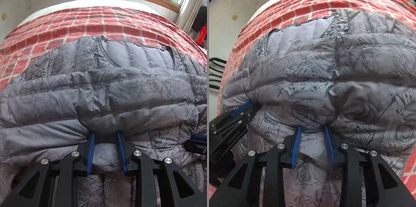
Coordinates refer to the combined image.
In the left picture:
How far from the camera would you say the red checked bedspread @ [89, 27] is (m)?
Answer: Roughly 0.210 m.
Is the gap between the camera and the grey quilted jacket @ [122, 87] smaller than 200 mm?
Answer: Yes
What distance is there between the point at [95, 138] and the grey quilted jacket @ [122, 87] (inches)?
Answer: 2.5 in
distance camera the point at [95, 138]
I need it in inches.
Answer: About 4.3 in from the camera.
